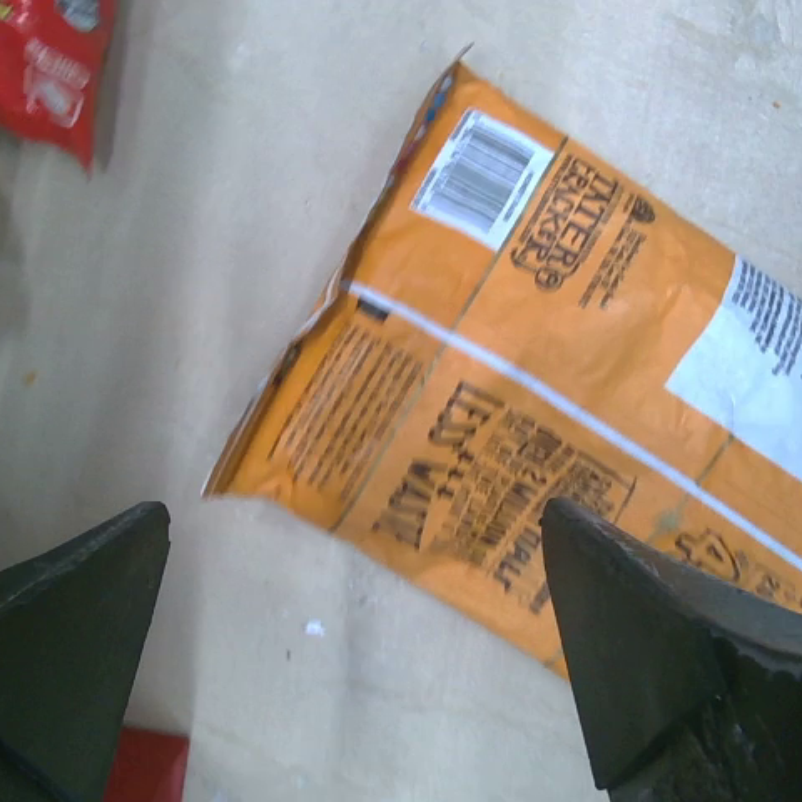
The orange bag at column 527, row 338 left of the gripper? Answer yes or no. No.
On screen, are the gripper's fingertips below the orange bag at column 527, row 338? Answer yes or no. Yes.
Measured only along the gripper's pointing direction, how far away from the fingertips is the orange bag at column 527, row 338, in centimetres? About 8 cm.
